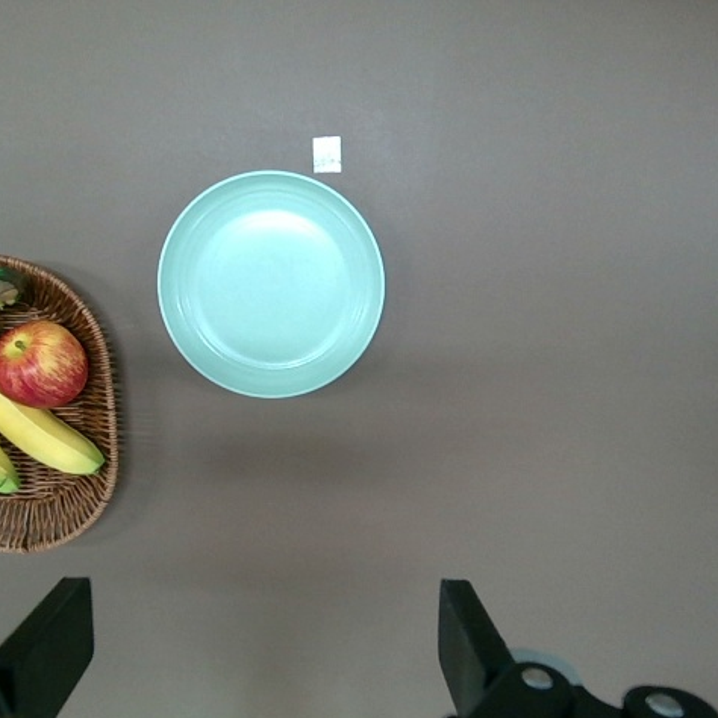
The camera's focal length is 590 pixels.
Which would be easier to squeeze onto a nearly full shelf, the pale mint-green plate at (271, 268) or the red-yellow apple at (38, 362)?

The red-yellow apple

Which has fewer pixel columns between it and the image's left edge: the small white tag at (324, 144) or the red-yellow apple at (38, 362)?

The red-yellow apple

Standing equally far from each, which of the red-yellow apple at (38, 362) or the pale mint-green plate at (271, 268) would call for the longer focal length to fill the shot?

The red-yellow apple

Which is nearer to bumping into the bottom border of the picture: the red-yellow apple at (38, 362) or the small white tag at (324, 144)?

The red-yellow apple

If the red-yellow apple at (38, 362) were spun around to face directly away from the small white tag at (324, 144), which side of the picture would it be facing, right or left?

Left

